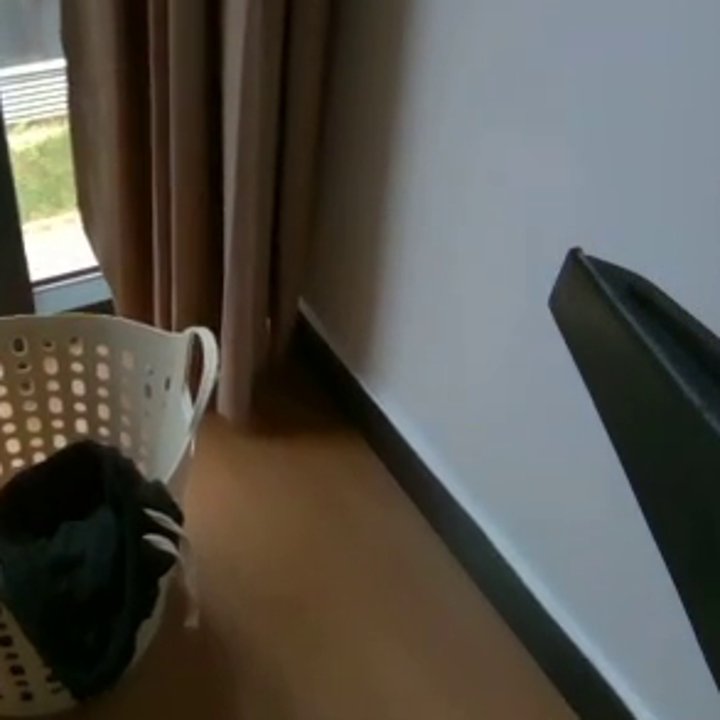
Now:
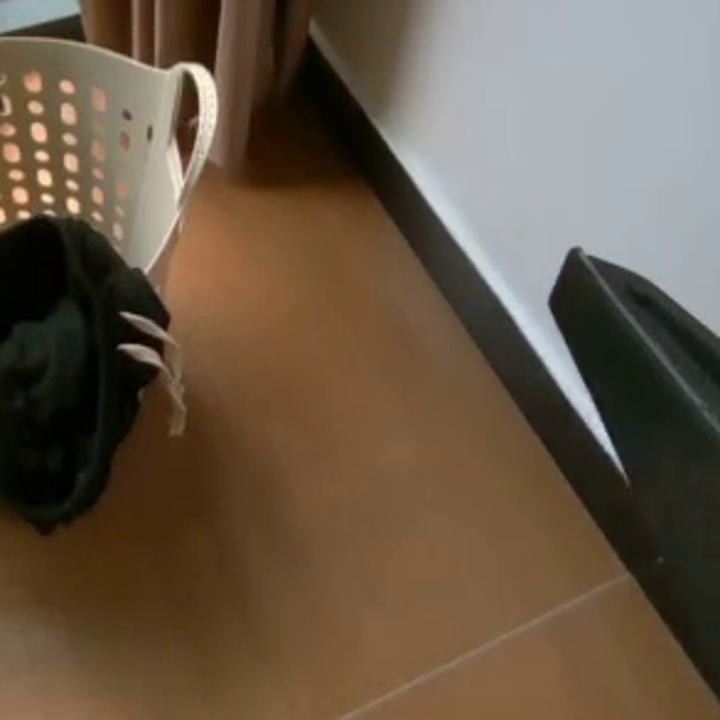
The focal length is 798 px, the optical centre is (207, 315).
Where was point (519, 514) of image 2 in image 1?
out of view
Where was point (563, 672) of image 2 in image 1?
out of view
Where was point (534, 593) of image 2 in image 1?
out of view
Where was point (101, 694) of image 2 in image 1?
out of view
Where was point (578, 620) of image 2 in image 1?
out of view
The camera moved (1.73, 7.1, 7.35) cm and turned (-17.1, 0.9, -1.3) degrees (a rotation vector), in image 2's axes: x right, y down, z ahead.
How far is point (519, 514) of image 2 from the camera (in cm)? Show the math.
Same point in image 1: out of view, so can't triangulate
Depth by eye ≈ 82.0 cm
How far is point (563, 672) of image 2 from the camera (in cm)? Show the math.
Same point in image 1: out of view, so can't triangulate
Depth by eye ≈ 74.4 cm
